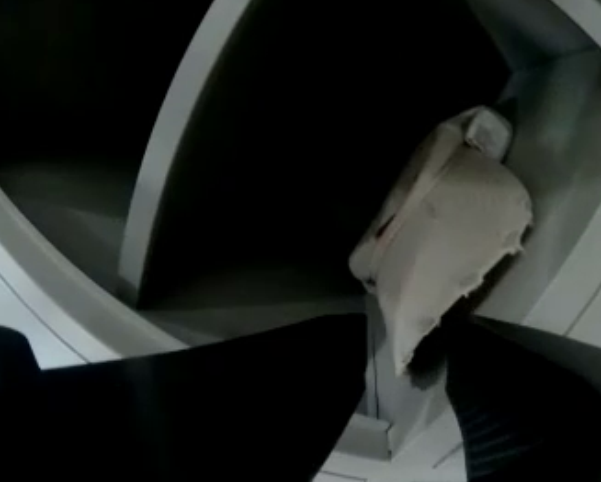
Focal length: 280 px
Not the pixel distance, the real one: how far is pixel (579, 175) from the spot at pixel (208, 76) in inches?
7.8
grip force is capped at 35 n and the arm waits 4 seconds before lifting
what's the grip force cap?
35 n
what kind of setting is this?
it's a grey storage unit with dark, open compartments.
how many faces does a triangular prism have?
five
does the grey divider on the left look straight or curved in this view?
curved
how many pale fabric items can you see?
just one
